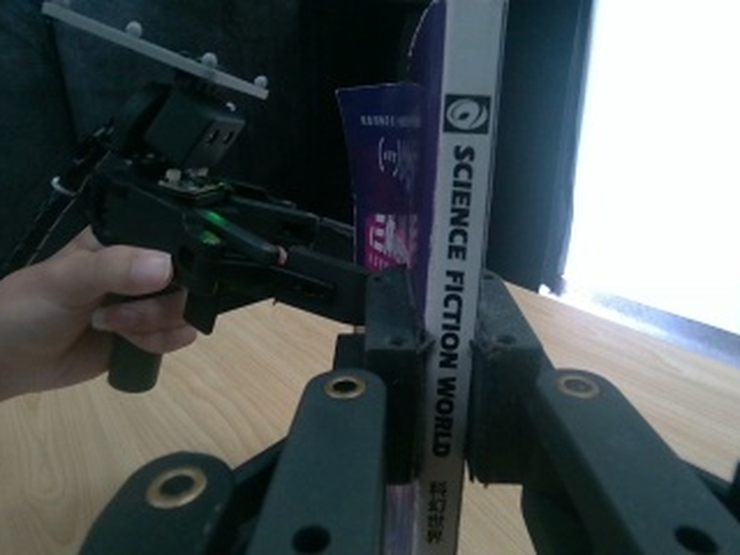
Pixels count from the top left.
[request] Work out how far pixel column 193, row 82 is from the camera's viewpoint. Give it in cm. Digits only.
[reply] 22.0
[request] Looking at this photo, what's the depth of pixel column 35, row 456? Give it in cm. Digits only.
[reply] 36.3
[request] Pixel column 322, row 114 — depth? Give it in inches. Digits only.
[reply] 53.0
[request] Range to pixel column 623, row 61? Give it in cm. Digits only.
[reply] 158.7
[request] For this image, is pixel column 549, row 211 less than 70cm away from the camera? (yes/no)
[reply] No
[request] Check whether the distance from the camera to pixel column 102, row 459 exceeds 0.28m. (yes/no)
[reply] Yes
